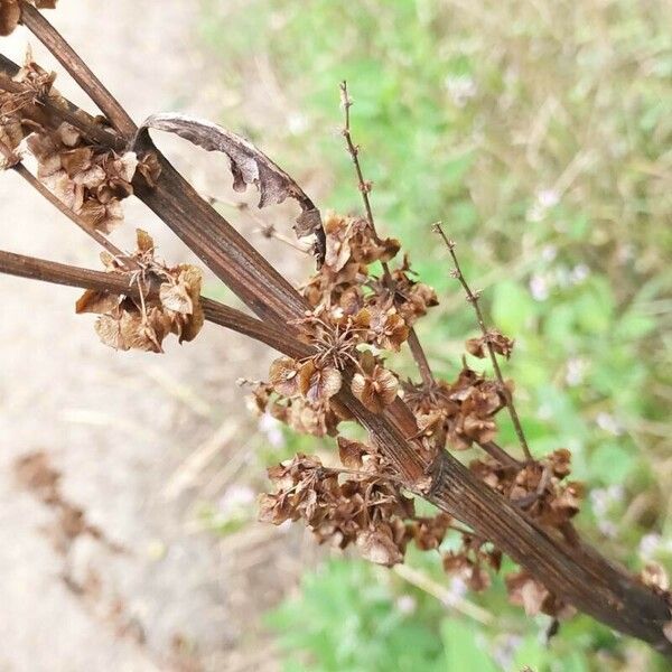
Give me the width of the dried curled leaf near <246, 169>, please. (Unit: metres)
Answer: Around 0.005 metres
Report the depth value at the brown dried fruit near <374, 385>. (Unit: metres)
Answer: Around 0.142 metres
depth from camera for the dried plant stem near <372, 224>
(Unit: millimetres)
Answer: Around 160 millimetres
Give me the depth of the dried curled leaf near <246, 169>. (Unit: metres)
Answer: Around 0.145 metres
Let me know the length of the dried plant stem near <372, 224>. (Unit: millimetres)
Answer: Around 37 millimetres
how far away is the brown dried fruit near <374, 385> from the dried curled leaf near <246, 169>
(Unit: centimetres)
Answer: Around 2.6 centimetres
